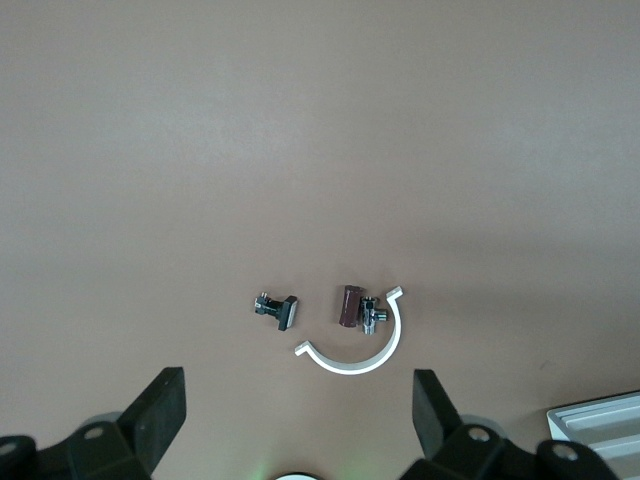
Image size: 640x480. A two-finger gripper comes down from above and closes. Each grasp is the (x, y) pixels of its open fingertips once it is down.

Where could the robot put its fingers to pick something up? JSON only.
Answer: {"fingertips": [[273, 286], [277, 335]]}

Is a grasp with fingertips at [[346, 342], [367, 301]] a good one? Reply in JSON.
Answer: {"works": false, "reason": "finger_hits_object"}

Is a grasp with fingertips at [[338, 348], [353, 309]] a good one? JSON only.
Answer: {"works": false, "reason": "finger_hits_object"}

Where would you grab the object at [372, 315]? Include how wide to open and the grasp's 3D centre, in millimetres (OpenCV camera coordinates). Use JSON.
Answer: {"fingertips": [[355, 336], [375, 288]], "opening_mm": 87, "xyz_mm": [67, 110, 621]}

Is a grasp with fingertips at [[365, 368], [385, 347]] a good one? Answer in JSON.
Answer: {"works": false, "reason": "finger_hits_object"}

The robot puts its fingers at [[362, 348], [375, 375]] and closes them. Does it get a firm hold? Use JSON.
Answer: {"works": true}

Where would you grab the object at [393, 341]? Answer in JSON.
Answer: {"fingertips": [[370, 344], [380, 371]]}

